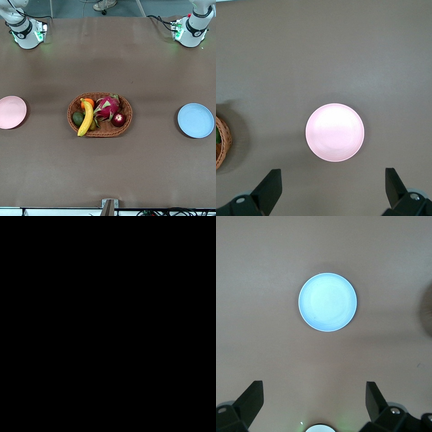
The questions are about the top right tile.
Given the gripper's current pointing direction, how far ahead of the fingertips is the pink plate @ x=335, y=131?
17.3 in
